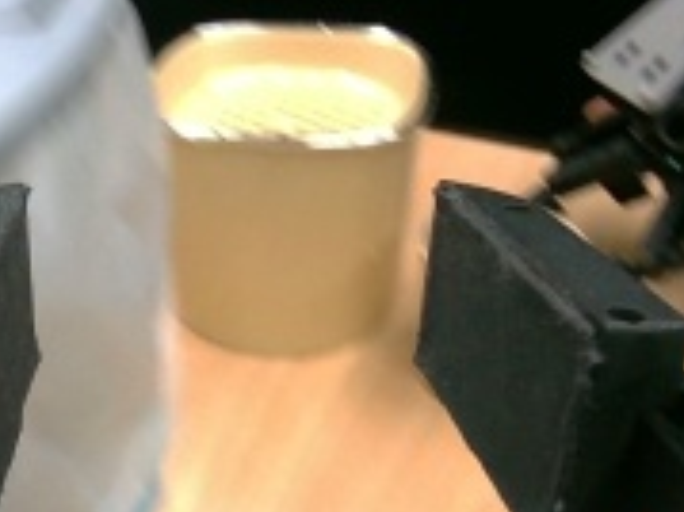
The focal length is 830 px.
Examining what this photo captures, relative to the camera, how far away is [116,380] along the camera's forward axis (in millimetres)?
170

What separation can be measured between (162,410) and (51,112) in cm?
8.9

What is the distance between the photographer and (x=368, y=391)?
1.398 ft

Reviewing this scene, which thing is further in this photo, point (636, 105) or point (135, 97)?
point (636, 105)

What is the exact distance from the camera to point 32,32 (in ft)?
0.465

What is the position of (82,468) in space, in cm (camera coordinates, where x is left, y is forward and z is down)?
(5.4, 16.6, 4.4)

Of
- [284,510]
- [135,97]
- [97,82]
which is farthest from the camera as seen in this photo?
[284,510]

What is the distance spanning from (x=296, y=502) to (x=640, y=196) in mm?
284

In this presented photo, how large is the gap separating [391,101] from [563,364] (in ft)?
1.250

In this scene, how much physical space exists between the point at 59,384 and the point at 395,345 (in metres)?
0.316

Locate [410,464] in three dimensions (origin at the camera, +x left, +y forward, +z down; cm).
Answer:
(-2.9, 38.9, 9.5)

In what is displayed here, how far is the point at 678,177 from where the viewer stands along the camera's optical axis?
1.549ft

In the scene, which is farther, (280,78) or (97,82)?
(280,78)

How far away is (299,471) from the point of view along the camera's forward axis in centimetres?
38.0

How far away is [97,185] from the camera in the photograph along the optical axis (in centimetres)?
15.2

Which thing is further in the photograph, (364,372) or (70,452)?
(364,372)

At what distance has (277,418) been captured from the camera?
406 mm

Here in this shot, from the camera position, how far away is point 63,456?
0.525ft

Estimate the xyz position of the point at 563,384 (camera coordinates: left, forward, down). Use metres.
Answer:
(-0.020, 0.082, 0.012)

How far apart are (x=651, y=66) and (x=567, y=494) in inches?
16.22

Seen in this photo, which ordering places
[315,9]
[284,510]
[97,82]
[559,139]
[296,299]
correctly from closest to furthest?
1. [97,82]
2. [284,510]
3. [296,299]
4. [559,139]
5. [315,9]

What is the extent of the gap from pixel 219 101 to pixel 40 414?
1.046ft

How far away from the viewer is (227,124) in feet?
1.401
